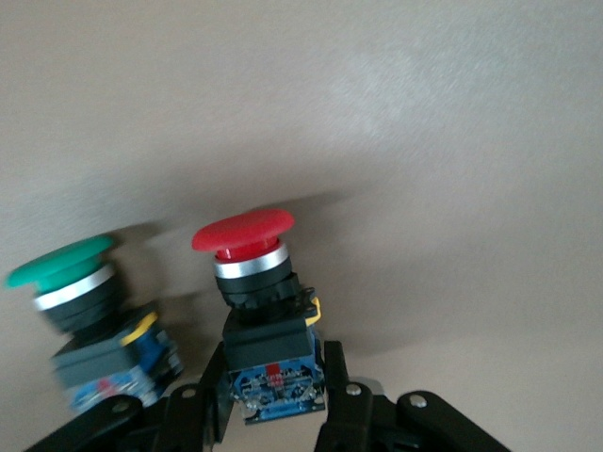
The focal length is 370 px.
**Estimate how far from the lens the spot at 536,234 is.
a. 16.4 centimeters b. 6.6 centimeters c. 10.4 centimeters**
a. 16.4 centimeters

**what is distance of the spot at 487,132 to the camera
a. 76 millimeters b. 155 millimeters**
b. 155 millimeters

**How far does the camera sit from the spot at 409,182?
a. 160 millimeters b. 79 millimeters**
a. 160 millimeters

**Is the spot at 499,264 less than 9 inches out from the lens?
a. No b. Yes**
b. Yes

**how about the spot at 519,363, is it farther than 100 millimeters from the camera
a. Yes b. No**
a. Yes

